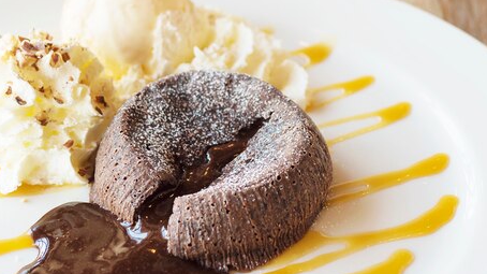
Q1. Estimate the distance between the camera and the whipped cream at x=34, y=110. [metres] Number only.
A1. 0.399

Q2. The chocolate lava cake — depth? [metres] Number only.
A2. 0.368

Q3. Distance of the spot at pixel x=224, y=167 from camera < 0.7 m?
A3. yep

